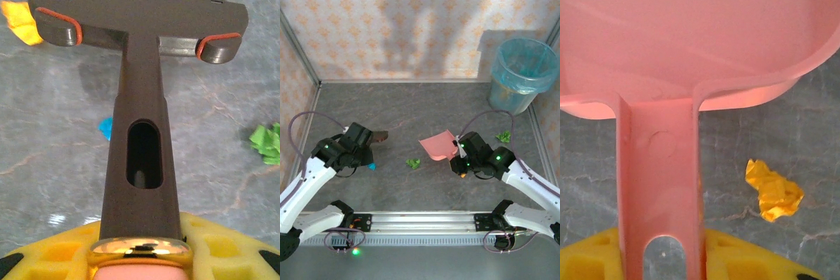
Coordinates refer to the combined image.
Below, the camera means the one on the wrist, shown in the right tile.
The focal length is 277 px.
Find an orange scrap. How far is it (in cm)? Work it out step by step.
Location: (773, 190)
Edge pixels: (745, 178), (795, 211)
Apparent size = √((795 - 745)² + (211 - 178)²) = 60 px
Physical size ≈ 4.2 cm
Depth = focal length · physical size / apparent size = 277 · 4.2 / 60 = 19.4 cm
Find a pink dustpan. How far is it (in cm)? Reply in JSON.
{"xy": [672, 36], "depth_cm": 12.1}
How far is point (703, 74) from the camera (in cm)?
11.8
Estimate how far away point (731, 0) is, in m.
0.118
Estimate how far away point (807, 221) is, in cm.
20.9
